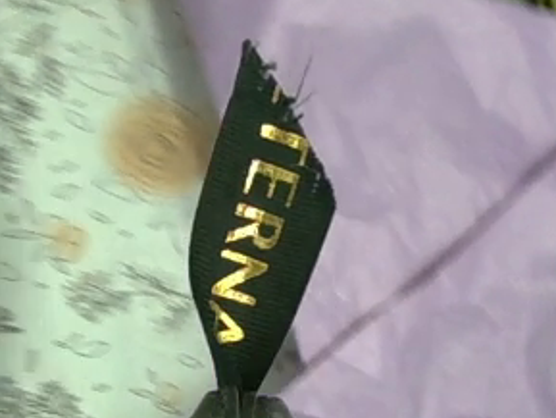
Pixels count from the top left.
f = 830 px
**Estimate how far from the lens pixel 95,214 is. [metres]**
0.30

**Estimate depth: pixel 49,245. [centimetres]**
29

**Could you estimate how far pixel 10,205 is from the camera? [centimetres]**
29

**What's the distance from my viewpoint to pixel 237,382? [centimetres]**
14

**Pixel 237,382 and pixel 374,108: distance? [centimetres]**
18

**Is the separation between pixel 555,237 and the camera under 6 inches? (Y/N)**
N

